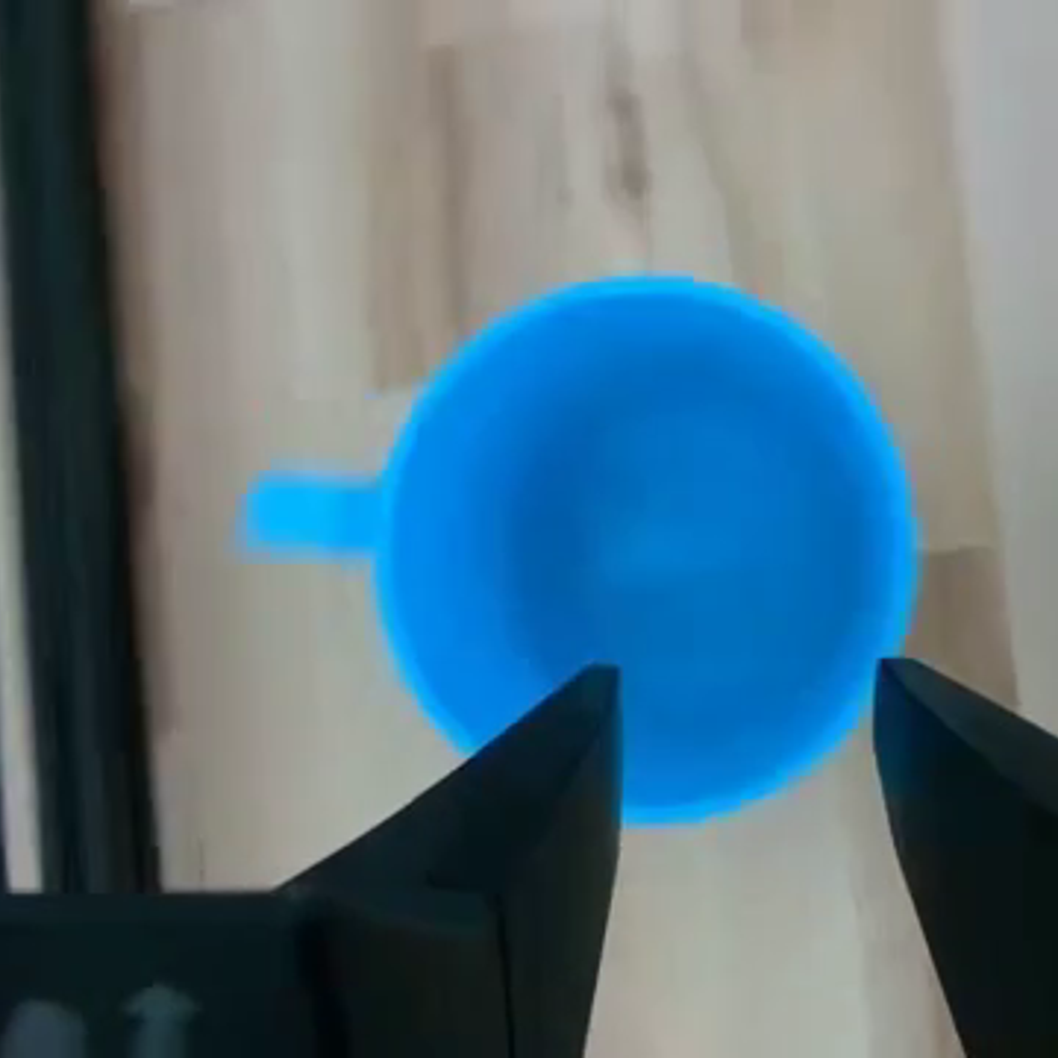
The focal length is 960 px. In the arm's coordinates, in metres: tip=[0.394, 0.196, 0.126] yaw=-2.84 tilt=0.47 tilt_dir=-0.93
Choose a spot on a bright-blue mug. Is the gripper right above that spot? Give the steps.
Bright-blue mug: pixel (630, 509)
Where the gripper would land: (787, 662)
Offset right in the picture ≈ -0.028 m
Offset up in the picture ≈ 0.032 m
Picture right, in the arm's axes = (cos(yaw), sin(yaw)) = (cos(-2.84), sin(-2.84)) = (-0.955, -0.297)
Picture up, in the arm's axes = (-sin(yaw), cos(yaw)) = (0.297, -0.955)
Move = offset right · picture right + offset up · picture up = -0.028 · (-0.955, -0.297) + 0.032 · (0.297, -0.955) = (0.036, -0.022) m
Target = tip + move = (0.394, 0.196) + (0.036, -0.022) = (0.430, 0.174) m
Distance to move = √(0.036² + (-0.022)²) = 0.042 m
Lined up (within 0.02 m)? 0.042 ≥ 0.02, so no
